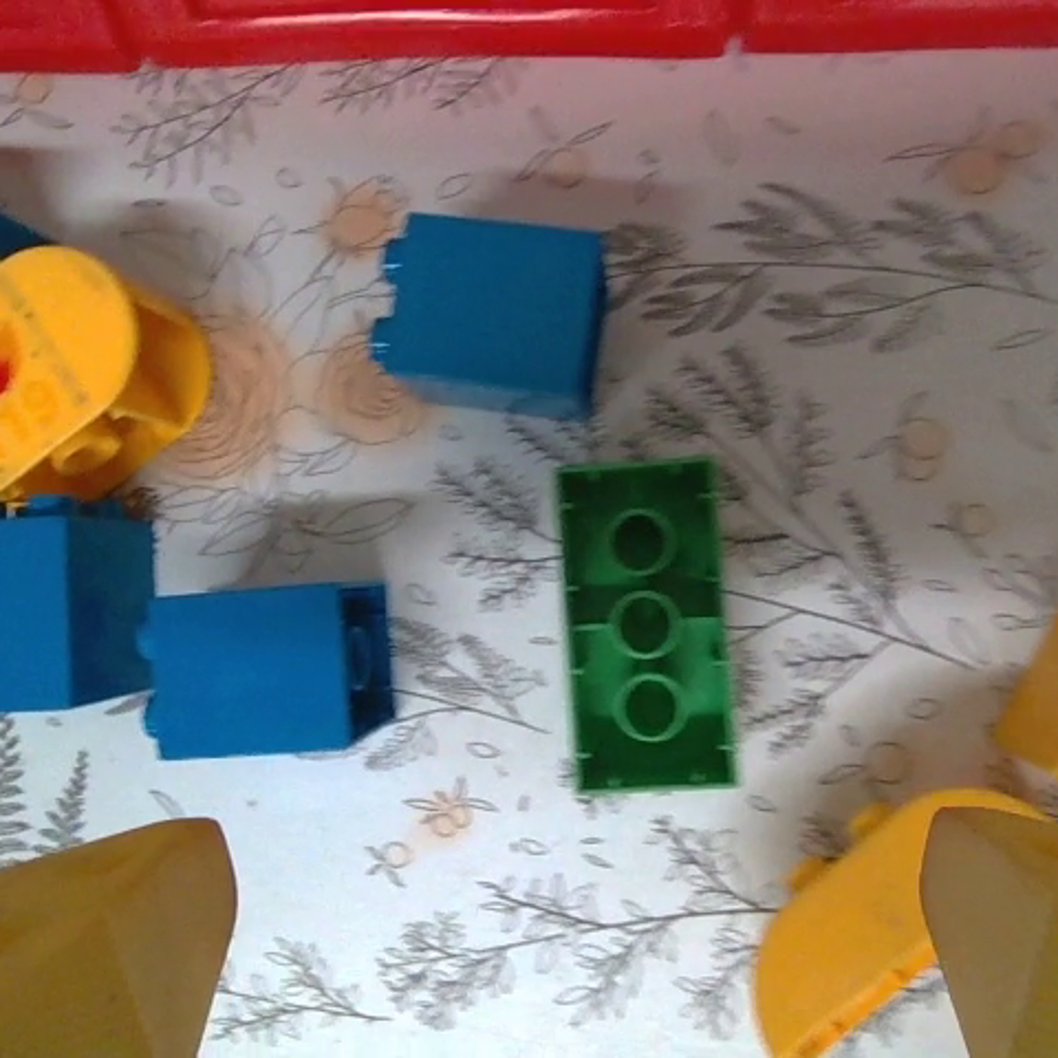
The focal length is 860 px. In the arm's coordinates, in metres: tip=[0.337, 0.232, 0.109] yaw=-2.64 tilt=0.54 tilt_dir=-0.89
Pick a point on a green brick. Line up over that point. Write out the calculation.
Green brick: pixel (646, 624)
Going straight down, the gripper lands at: (616, 745)
Error right in the picture: about 0.006 m
Error up in the picture: about 0.024 m
Picture right, in the arm's axes = (cos(yaw), sin(yaw)) = (cos(-2.64), sin(-2.64)) = (-0.877, -0.481)
Picture up, in the arm's axes = (-sin(yaw), cos(yaw)) = (0.481, -0.877)
Move = error right * picture right + error up * picture up = 0.006 * (-0.877, -0.481) + 0.024 * (0.481, -0.877) = (0.006, -0.024) m
New position = tip + move = (0.337, 0.232) + (0.006, -0.024) = (0.343, 0.208) m
Distance to move = sqrt(0.006^2 + (-0.024)^2) = 0.025 m
Lined up to begin with (within 0.02 m)? 0.025 >= 0.02, so no
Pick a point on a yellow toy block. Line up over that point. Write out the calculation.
Yellow toy block: pixel (23, 386)
Going straight down, the gripper lands at: (616, 745)
Error right in the picture: about -0.115 m
Error up in the picture: about 0.073 m
Picture right, in the arm's axes = (cos(yaw), sin(yaw)) = (cos(-2.64), sin(-2.64)) = (-0.877, -0.481)
Picture up, in the arm's axes = (-sin(yaw), cos(yaw)) = (0.481, -0.877)
Move = error right * picture right + error up * picture up = -0.115 * (-0.877, -0.481) + 0.073 * (0.481, -0.877) = (0.136, -0.009) m
New position = tip + move = (0.337, 0.232) + (0.136, -0.009) = (0.473, 0.223) m
Distance to move = sqrt(0.136^2 + (-0.009)^2) = 0.136 m
Lined up to begin with (within 0.02 m)? 0.136 >= 0.02, so no
